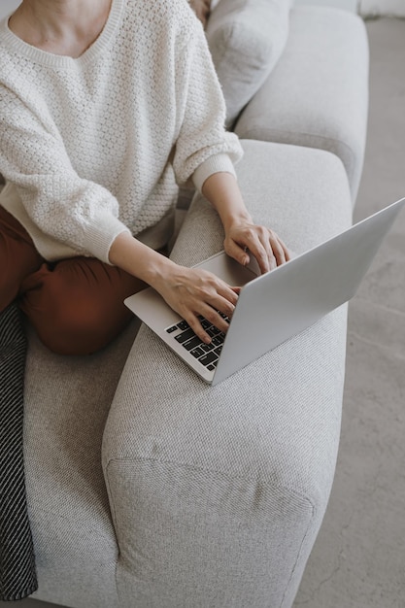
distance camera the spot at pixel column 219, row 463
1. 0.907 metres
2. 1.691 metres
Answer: 2
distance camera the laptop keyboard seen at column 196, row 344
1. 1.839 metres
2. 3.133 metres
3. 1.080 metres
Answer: 1
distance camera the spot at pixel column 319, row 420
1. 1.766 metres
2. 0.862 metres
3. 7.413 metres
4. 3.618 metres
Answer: 1
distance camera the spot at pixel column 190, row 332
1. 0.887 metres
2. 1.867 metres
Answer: 2
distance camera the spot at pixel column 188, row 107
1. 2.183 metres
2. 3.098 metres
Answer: 1
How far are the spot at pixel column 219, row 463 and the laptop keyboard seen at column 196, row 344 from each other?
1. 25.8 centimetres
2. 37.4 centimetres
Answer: 1
